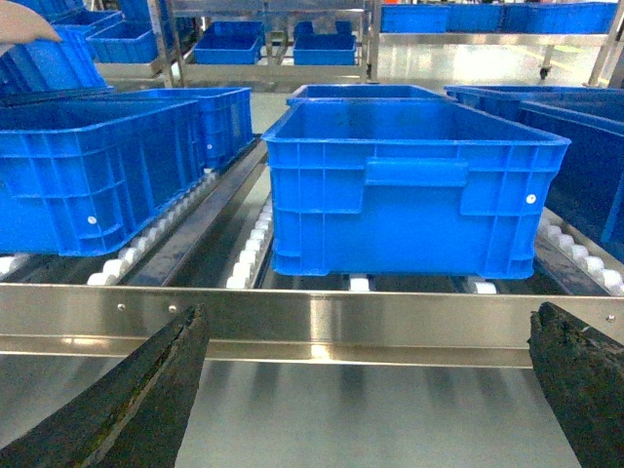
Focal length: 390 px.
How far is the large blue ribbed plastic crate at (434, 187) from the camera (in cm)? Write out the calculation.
Physical size ≈ 29.5 cm
Edges: (272, 185), (547, 190)
Size in pixels = sqrt((547 - 272)^2 + (190 - 185)^2) = 275 px
Distance = focal length * physical size / size in pixels = 390 * 29.5 / 275 = 41.8 cm
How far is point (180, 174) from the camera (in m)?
0.749
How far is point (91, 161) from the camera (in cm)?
47.1
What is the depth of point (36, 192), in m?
0.469
